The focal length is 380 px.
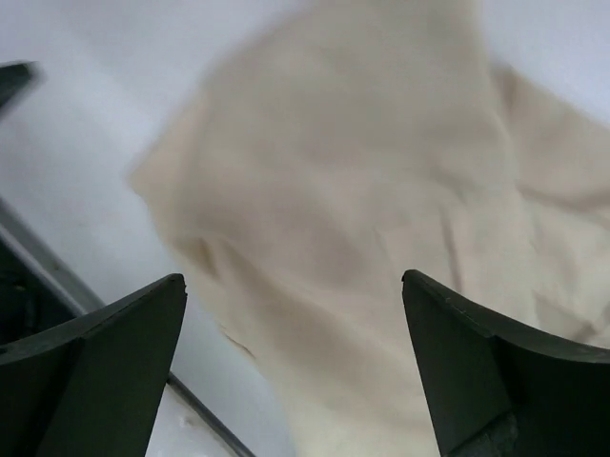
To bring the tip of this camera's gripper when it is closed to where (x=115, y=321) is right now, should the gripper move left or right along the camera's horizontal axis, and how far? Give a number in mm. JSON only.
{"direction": "left", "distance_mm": 44}

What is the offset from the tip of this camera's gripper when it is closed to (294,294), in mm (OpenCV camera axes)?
(-4, 28, 133)

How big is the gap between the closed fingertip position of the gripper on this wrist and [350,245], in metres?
0.126

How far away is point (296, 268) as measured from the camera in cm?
28.1

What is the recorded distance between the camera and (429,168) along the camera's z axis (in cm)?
26.0

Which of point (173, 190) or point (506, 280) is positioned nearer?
point (506, 280)

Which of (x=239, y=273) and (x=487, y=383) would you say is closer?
(x=487, y=383)

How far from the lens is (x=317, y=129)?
0.899ft

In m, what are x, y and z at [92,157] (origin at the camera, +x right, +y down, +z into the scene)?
(-0.178, -0.061, 0.311)

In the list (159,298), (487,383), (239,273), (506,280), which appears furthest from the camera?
(239,273)

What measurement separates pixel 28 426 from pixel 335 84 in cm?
25.9

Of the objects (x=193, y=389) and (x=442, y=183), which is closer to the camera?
(x=442, y=183)

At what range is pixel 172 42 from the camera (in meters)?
0.296

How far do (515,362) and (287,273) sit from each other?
22.0 cm

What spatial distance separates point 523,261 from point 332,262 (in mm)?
129

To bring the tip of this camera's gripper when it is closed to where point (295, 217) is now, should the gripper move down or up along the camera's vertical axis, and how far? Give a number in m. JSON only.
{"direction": "up", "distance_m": 0.029}

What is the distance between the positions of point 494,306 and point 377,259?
8.5cm

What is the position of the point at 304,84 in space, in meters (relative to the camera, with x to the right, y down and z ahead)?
(-0.002, -0.108, 0.276)

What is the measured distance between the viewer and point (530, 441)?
6.8 cm

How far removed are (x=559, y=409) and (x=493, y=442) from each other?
0.089ft

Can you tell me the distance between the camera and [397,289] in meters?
0.261

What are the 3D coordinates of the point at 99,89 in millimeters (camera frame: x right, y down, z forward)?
(-172, -118, 310)

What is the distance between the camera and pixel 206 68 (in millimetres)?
291

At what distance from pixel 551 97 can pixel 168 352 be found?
0.270 metres

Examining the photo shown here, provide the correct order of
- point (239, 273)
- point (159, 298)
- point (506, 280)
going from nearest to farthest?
point (159, 298)
point (506, 280)
point (239, 273)

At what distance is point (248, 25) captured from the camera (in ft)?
0.931

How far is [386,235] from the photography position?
0.858 ft
